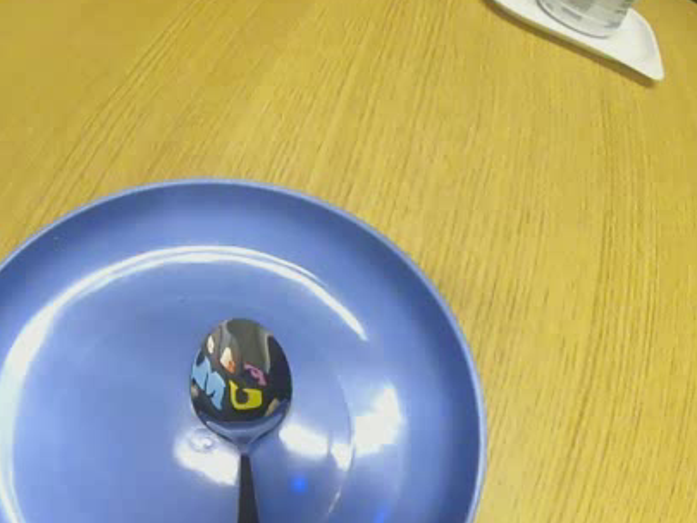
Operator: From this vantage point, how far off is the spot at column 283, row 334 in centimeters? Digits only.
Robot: 20.3
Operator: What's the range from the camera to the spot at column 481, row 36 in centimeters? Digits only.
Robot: 33.0
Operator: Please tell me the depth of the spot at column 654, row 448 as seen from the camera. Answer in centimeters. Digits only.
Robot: 21.0
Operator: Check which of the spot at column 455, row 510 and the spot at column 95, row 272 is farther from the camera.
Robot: spot at column 95, row 272
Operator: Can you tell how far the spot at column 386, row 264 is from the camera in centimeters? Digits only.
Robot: 20.8
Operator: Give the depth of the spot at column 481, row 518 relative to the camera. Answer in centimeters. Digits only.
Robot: 18.7
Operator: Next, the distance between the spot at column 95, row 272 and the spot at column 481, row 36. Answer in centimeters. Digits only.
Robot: 28.9
